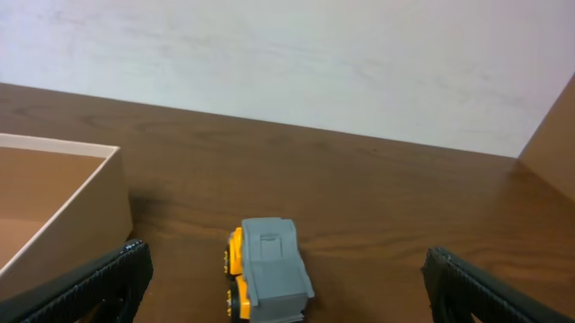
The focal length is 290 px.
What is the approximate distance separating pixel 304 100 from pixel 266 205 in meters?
0.285

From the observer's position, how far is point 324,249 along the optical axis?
0.331 m

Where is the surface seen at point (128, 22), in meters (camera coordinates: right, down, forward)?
(-0.284, -0.249, 0.523)

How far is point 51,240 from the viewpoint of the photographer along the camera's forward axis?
0.616 feet

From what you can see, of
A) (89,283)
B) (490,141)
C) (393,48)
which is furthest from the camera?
(490,141)

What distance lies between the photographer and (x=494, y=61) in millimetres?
555

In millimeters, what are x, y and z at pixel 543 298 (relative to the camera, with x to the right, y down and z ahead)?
(285, 153, 319)

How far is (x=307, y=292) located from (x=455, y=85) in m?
0.545

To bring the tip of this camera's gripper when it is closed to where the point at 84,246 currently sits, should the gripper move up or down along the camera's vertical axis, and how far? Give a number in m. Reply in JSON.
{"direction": "down", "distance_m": 0.032}

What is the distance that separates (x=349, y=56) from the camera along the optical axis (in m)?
0.551

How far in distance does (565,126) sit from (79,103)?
3.101 ft

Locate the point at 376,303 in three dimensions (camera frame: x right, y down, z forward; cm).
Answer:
(8.9, 14.0, 28.2)

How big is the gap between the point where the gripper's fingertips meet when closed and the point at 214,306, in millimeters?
195

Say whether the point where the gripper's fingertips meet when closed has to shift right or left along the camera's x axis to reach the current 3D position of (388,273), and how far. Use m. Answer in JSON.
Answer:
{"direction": "right", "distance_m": 0.113}

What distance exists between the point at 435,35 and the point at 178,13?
0.468 metres

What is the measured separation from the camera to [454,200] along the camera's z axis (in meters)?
0.463

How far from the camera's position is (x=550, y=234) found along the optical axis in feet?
1.390

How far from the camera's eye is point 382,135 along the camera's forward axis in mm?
631

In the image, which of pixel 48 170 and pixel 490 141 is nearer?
pixel 48 170

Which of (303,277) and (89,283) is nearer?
(89,283)

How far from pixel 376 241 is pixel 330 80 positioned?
337 mm

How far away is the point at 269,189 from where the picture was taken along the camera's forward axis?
0.414 metres

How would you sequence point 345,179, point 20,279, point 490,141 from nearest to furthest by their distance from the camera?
point 20,279, point 345,179, point 490,141

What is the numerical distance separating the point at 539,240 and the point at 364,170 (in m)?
0.261

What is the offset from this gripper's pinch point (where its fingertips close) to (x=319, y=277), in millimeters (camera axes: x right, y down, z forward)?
(36, 85, 203)

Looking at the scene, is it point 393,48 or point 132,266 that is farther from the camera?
point 393,48

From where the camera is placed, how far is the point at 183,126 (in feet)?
1.770
